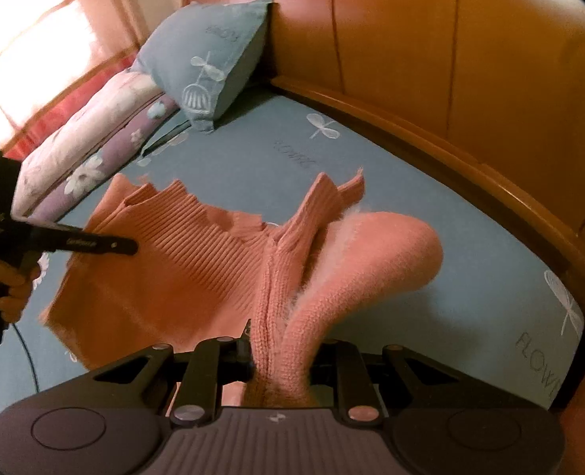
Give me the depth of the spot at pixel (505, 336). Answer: 279 mm
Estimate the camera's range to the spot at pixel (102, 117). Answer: 711 mm
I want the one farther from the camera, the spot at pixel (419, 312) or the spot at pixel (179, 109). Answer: the spot at pixel (179, 109)
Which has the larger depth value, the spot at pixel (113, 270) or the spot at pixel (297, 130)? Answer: the spot at pixel (297, 130)
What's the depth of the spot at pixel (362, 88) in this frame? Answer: 510 mm
